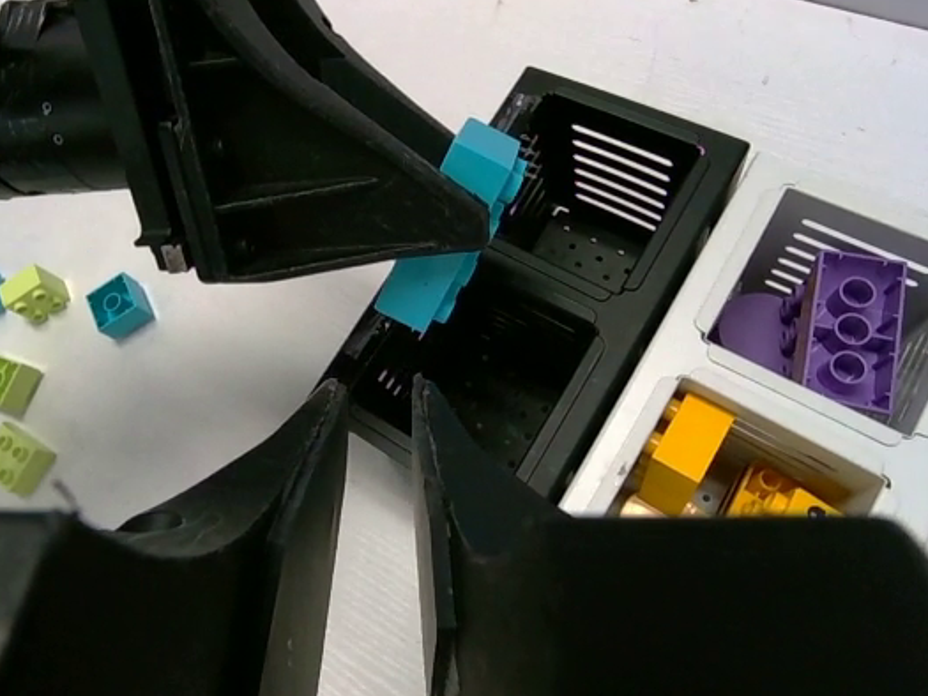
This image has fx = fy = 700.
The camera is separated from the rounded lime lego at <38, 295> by 48.4 cm.
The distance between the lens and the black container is 38.1 cm.
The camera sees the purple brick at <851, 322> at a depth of 27.3 cm.
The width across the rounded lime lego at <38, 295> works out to 4.0 cm.
